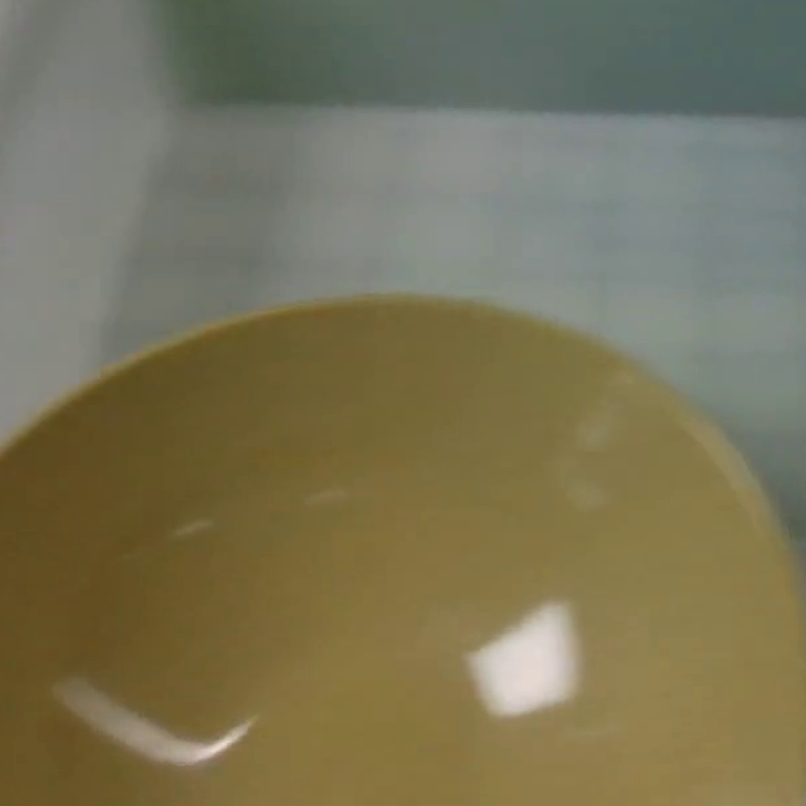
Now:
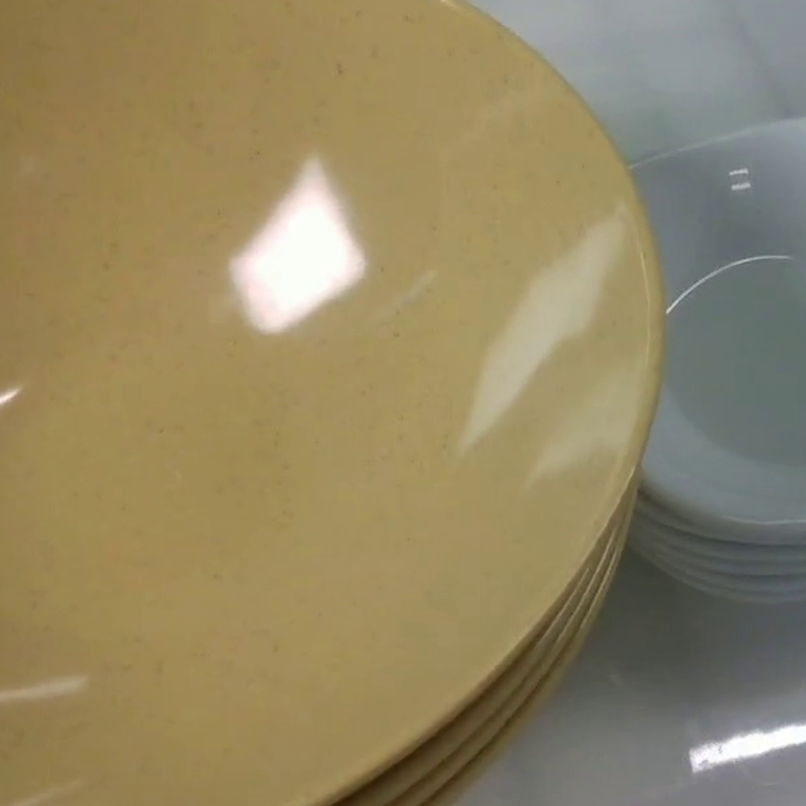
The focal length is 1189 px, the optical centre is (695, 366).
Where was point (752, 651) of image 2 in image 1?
out of view
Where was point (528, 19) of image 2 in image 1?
[725, 310]
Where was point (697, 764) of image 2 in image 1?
out of view
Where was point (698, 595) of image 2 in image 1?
out of view
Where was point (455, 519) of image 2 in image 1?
out of view
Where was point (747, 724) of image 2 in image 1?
out of view
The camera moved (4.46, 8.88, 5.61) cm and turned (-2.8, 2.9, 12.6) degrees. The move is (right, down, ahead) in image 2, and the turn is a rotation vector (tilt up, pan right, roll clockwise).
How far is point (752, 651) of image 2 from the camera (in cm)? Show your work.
Match in image 1: out of view, so can't triangulate
Estimated depth ~ 32.7 cm
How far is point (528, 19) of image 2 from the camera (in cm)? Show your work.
Match in image 1: (725, 310)
Lens distortion: small
Corrected for the turn = (725, 310) rotated by (2.8, -2.9, -12.6) degrees = (646, 253)
Parallax in y = 253 - 19 = 234 px
Pixels from centre = 253 - 366 = -113 px
Depth = (focal length * move down - pixels from centre * move ahead) / parallax = (1189 * 8.88 - (-113) * 5.61) / 234 = (10558.32 - (-633.93)) / 234 = 11192.25 / 234 = 47.8 cm
